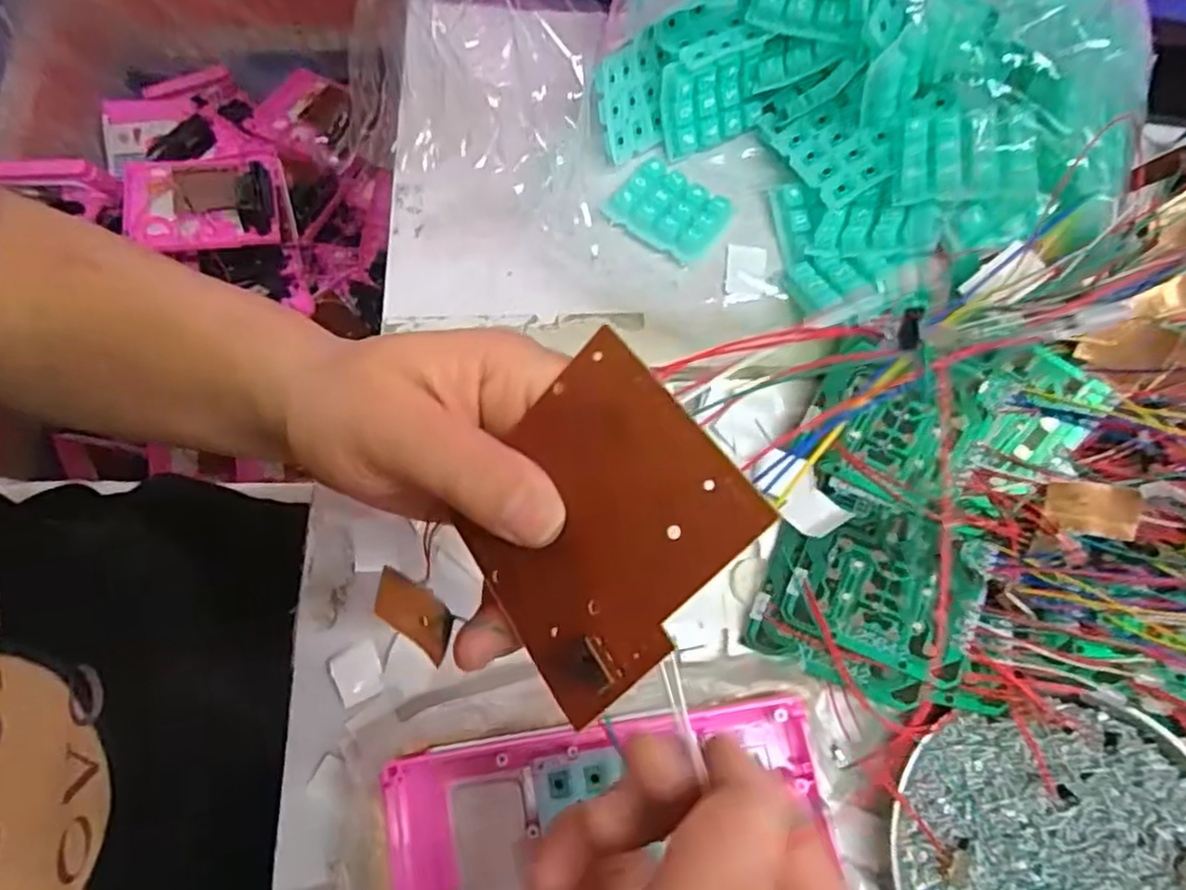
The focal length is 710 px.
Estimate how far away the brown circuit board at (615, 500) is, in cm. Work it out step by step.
Edges: (505, 622), (710, 438)
Actual size ~ 6.9 cm
Size in pixels = sqrt((710 - 505)**2 + (622 - 438)**2) = 275 px
Distance = focal length * actual size / size in pixels = 710 * 6.9 / 275 = 17.8 cm
